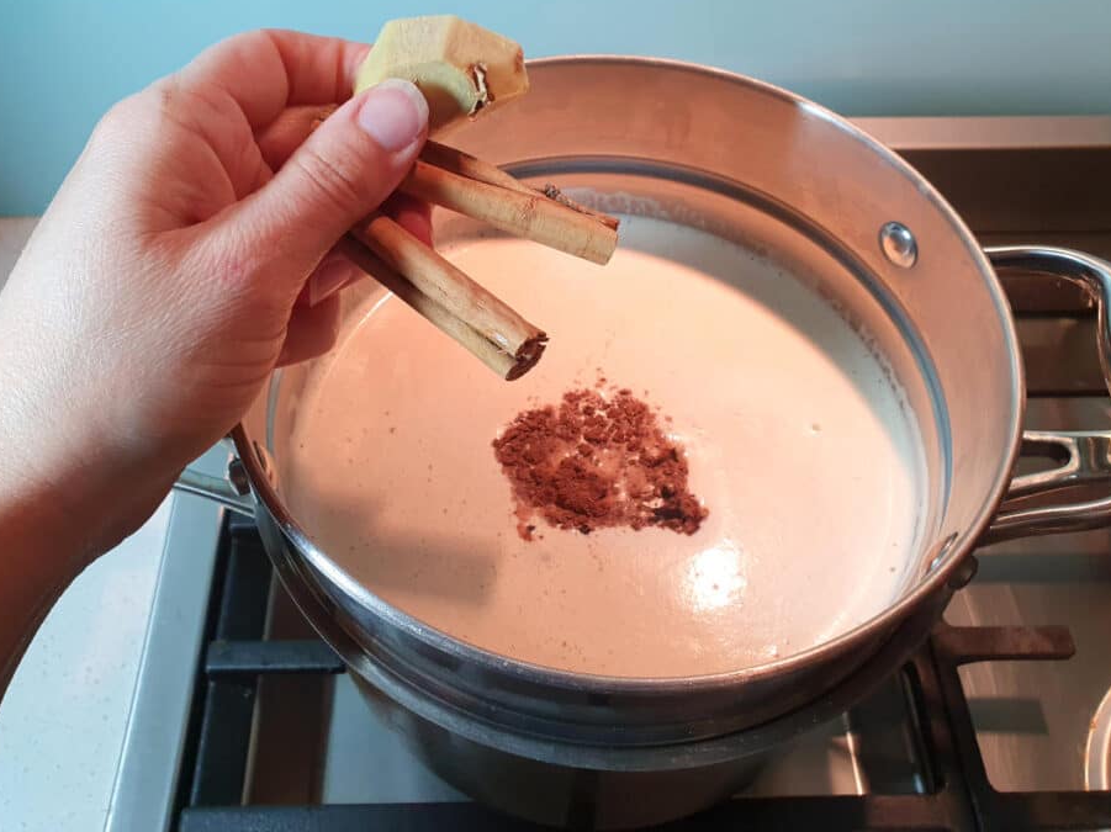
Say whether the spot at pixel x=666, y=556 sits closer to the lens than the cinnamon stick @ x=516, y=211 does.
no
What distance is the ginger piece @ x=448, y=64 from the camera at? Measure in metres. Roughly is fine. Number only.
0.27
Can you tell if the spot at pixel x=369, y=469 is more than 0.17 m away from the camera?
yes
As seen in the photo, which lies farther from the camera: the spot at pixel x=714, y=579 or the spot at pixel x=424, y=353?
spot at pixel x=424, y=353
